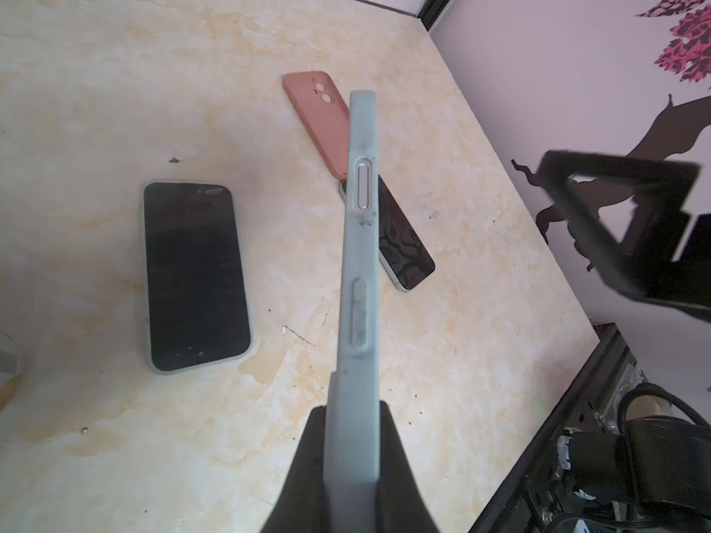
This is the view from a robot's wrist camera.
Query: camera to the table at (x=51, y=116) distance pls
Result: 0.230 metres.
Query: Let me know the depth of the spot at (x=665, y=199).
Result: 0.153 metres.
Query: how much deeper in the frame is the spot at (x=461, y=141) than the spot at (x=370, y=408)
Result: 0.475 metres.
Query: The phone case at (x=359, y=231): less than 0.15 metres from camera? Write 1 for yes and 0 for no.
Result: 1
Query: Is the spot at (x=183, y=249) nearer the camera than the spot at (x=653, y=49) is? Write 1 for yes and 0 for no.
Result: 1
Query: How far does the spot at (x=240, y=46) lie from the point of view of this shot?
Result: 0.356 metres.
Query: At what distance from the camera does the spot at (x=685, y=121) appear?
Result: 0.455 metres.
